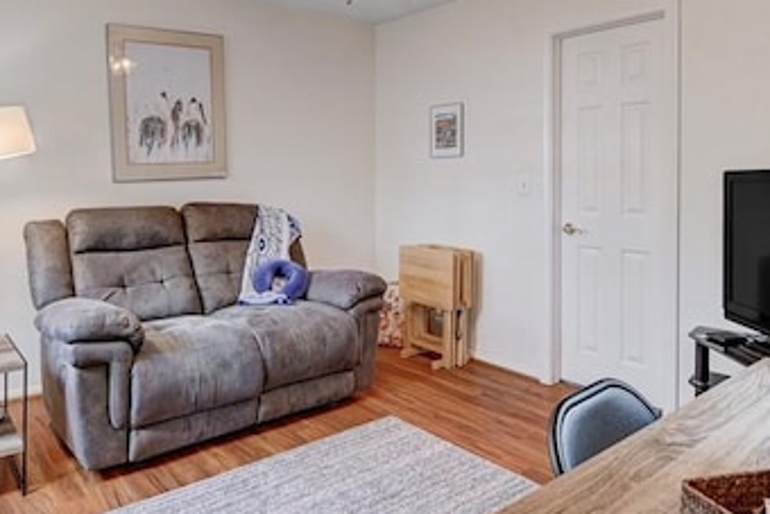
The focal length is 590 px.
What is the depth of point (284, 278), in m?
3.361
